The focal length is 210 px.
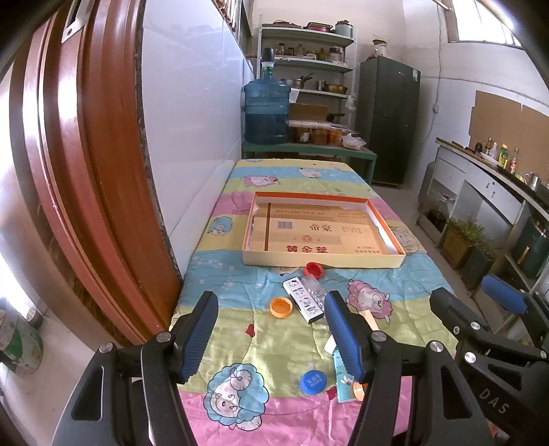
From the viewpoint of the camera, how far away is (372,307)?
0.28m

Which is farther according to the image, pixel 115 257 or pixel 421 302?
pixel 421 302

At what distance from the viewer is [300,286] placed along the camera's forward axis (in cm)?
30.8

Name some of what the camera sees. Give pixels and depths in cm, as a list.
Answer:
- orange cap [281,308]: 28.1 cm
- white carton [304,300]: 28.7 cm

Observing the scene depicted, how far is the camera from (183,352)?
0.07m

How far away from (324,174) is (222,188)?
0.38 metres

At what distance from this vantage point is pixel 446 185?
1.08 meters

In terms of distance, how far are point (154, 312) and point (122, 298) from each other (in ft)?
0.17

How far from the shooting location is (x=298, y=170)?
2.499ft

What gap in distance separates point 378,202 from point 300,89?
6.134ft

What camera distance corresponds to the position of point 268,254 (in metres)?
0.34

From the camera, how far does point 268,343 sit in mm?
242

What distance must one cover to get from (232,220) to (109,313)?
12.78 inches

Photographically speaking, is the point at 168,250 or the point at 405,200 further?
the point at 405,200

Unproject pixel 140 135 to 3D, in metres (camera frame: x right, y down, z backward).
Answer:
(-0.150, -0.118, -0.184)

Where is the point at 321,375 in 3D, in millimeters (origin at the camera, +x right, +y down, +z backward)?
(56, 153, -198)

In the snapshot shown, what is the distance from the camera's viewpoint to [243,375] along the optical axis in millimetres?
206

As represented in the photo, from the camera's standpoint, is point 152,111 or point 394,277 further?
point 394,277
